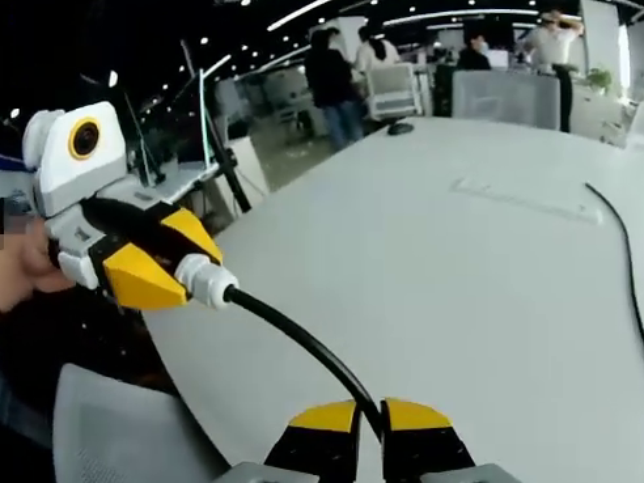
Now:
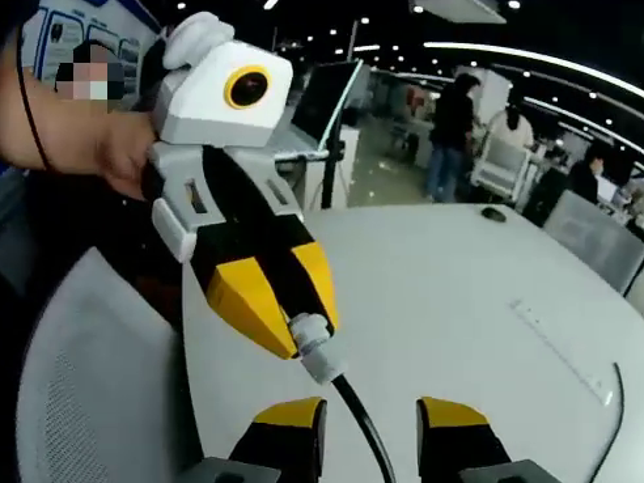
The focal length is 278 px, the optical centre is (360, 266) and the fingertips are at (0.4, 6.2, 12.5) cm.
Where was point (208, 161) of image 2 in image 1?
[86, 209]
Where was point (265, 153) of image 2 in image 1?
[128, 179]
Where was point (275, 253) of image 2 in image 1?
[149, 232]
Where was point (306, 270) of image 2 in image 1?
[178, 229]
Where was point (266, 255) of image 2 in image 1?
[140, 237]
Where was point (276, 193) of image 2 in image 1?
[143, 197]
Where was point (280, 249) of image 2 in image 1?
[153, 228]
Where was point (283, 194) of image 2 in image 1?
[148, 195]
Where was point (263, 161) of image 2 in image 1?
[128, 184]
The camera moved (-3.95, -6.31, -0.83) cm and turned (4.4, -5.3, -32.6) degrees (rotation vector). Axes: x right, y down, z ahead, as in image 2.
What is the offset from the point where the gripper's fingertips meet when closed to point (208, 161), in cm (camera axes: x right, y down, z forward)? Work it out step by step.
Same point in image 1: (86, 209)
Lens distortion: too large to triangulate
Estimated depth: about 15.3 cm
Right of the camera: about -10.0 cm
Down from the camera: about -6.9 cm
From the fingertips = (right, down, depth) - fingertips = (-10.0, -6.9, 15.3) - (0.4, 6.2, 12.5) = (-10.4, -13.1, 2.8) cm
Between the fingers? no
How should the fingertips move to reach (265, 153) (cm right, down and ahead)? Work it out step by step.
Same point in image 1: (128, 179)
Lens distortion: too large to triangulate
Estimated depth: about 17.9 cm
Right of the camera: about -6.9 cm
Down from the camera: about -8.1 cm
From the fingertips = (right, down, depth) - fingertips = (-6.9, -8.1, 17.9) - (0.4, 6.2, 12.5) = (-7.3, -14.3, 5.4) cm
Between the fingers? no
